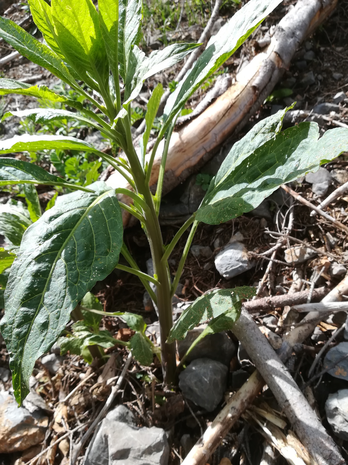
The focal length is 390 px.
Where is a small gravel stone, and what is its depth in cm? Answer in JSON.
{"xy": [204, 382], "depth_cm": 37.4}
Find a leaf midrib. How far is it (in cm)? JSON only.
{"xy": [50, 276], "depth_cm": 25.2}
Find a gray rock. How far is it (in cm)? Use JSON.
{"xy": [207, 347], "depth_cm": 40.9}
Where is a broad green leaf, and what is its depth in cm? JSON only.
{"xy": [210, 309], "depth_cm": 30.7}
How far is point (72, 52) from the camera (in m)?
0.28
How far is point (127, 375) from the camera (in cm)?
42.3
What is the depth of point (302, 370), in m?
0.38
